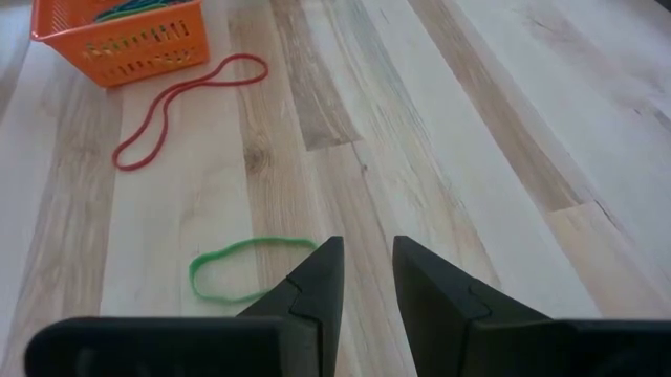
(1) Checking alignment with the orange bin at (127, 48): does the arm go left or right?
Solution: left
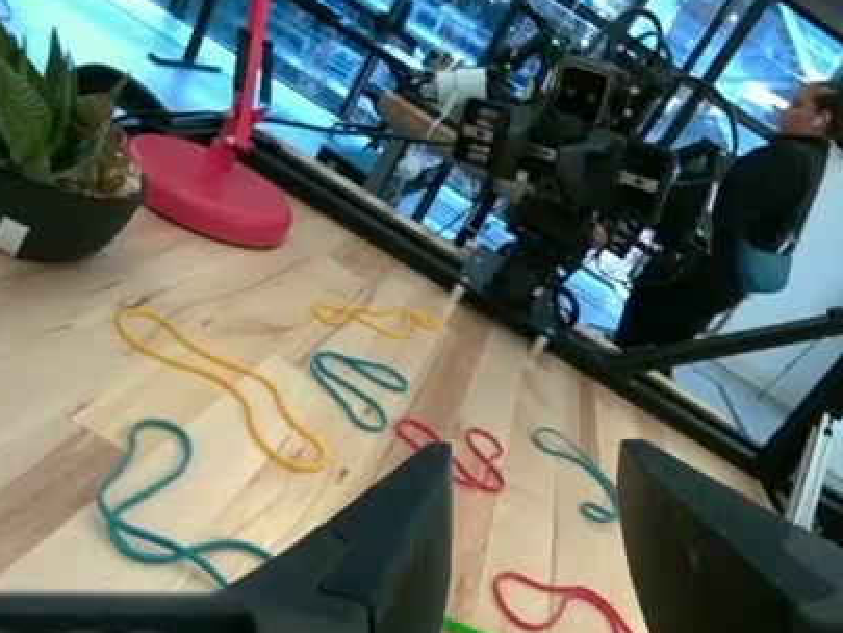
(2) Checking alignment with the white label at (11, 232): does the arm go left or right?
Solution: left
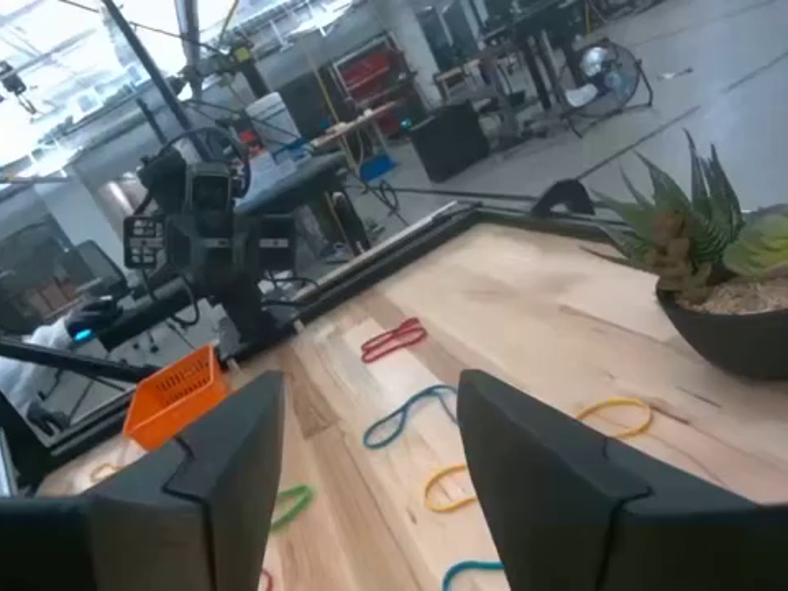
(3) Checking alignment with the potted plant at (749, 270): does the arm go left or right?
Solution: right
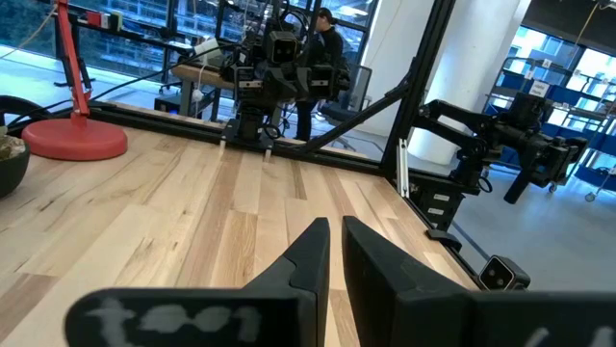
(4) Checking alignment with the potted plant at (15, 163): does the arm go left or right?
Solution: left
